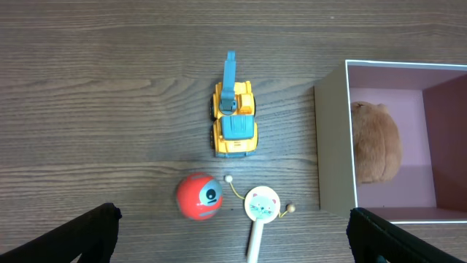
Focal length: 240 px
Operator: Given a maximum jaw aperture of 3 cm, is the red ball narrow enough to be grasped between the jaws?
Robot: nope
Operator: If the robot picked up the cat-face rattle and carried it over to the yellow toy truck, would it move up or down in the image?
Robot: up
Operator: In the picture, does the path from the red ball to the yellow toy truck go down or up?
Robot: up
